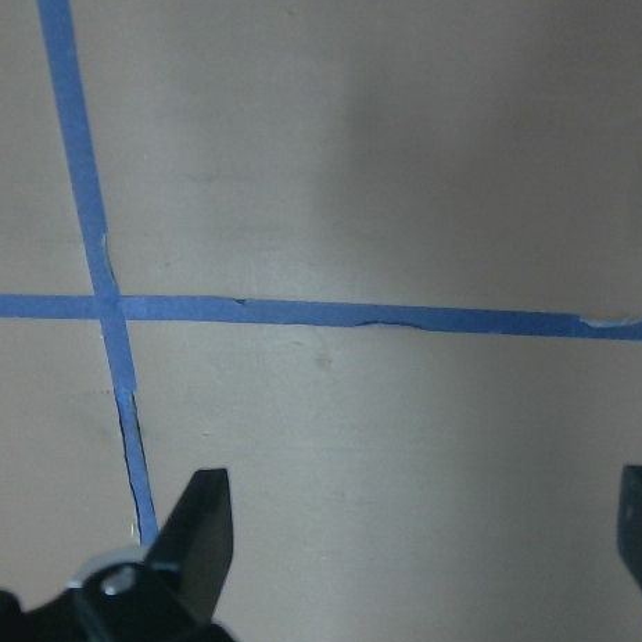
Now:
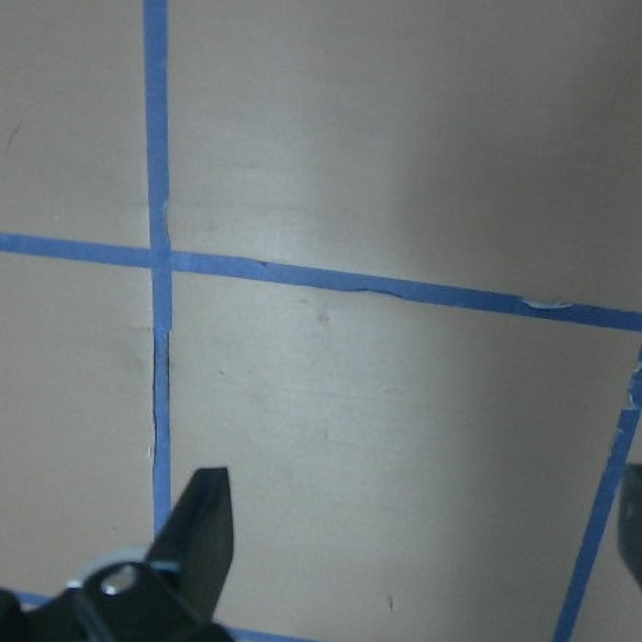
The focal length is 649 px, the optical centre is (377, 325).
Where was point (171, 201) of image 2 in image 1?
[110, 234]
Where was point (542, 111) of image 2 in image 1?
[597, 70]
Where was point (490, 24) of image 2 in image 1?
out of view
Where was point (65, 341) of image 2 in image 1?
[9, 413]
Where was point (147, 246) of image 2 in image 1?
[90, 292]
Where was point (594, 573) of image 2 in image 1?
out of view
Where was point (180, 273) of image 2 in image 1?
[137, 323]
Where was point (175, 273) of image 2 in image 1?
[130, 323]
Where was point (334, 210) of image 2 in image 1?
[324, 226]
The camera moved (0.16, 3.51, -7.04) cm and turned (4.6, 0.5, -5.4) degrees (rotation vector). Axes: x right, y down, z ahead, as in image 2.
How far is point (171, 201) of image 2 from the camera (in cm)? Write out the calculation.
In image 1: (110, 234)
Lens distortion: small
With the camera's turn undone = (110, 234) rotated by (-4.6, -0.5, 5.4) degrees = (113, 262)
Parallax in y = 262 - 201 = 61 px
Pixels from centre = 262 - 325 = -63 px
Depth = (focal length · move down - pixels from centre · move ahead) / parallax = (649 · 3.51 - (-63) · (-7.04)) / 61 = (2277.99 - 443.52) / 61 = 1834.47 / 61 = 30.1 cm
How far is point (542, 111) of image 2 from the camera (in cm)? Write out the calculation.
In image 1: (597, 70)
Lens distortion: small
With the camera's turn undone = (597, 70) rotated by (-4.6, -0.5, 5.4) degrees = (605, 150)
Parallax in x = 605 - 542 = 63 px
Pixels from centre = 605 - 377 = 228 px
Depth = (focal length · move right - pixels from centre · move ahead) / parallax = (649 · 0.16 - 228 · (-7.04)) / 63 = (103.84 - (-1605.12)) / 63 = 1708.96 / 63 = 27.1 cm
